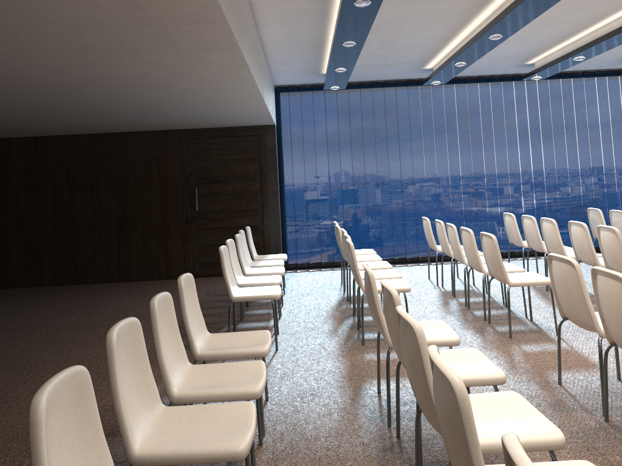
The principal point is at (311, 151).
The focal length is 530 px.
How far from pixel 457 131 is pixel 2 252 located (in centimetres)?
788

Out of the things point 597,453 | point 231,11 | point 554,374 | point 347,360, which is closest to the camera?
point 597,453

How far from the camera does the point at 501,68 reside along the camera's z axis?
870cm

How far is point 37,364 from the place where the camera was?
4.59 metres

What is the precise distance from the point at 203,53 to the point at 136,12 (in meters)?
1.00

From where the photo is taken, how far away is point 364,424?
10.3 ft

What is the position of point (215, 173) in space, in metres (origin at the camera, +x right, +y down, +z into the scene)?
(-1.59, 0.38, 8.83)

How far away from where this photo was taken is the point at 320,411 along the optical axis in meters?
3.34

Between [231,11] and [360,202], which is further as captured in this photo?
[360,202]

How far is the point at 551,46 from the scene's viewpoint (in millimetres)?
7336

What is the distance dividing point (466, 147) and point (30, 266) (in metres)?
7.50

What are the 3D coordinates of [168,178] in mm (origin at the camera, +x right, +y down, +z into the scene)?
(-2350, 459, 8781)

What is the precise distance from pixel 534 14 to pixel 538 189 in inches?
190

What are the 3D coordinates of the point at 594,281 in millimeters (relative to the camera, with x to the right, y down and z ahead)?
(1587, 731, 2981)

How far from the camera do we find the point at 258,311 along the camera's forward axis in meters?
6.12

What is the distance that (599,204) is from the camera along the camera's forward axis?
9097mm

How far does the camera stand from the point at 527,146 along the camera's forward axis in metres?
9.17

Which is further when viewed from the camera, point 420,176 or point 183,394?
point 420,176

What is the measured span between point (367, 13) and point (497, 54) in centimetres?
367

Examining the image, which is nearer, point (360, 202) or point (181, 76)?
point (181, 76)

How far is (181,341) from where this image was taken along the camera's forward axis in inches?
114

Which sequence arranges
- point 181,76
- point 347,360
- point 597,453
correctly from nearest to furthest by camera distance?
point 597,453
point 347,360
point 181,76

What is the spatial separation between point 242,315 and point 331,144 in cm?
394
